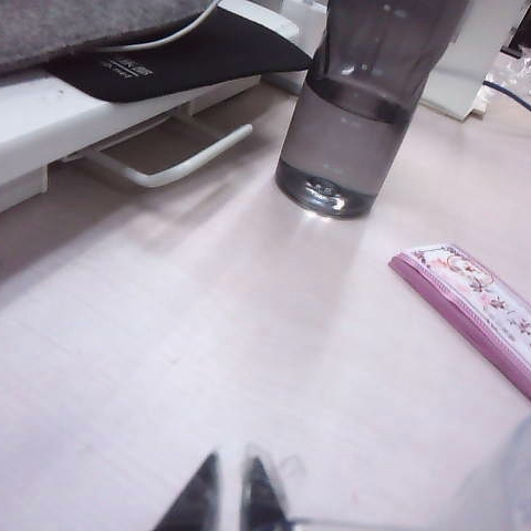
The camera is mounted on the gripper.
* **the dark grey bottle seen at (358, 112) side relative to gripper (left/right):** right
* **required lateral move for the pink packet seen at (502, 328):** right
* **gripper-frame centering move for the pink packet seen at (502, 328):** 125 millimetres to the right, 77 millimetres down
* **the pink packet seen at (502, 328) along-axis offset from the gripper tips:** 152 millimetres
